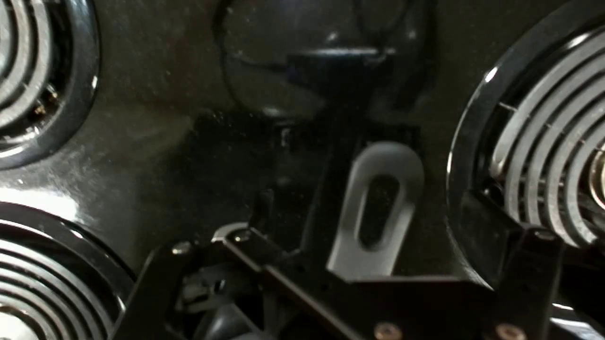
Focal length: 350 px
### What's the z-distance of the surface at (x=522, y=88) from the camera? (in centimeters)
21.0 centimeters

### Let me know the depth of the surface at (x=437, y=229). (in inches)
9.5 inches

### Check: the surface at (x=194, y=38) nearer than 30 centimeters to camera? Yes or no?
yes

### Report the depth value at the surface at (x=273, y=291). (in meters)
0.094 meters

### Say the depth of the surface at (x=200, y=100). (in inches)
8.8 inches

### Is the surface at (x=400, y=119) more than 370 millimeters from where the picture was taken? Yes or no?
no

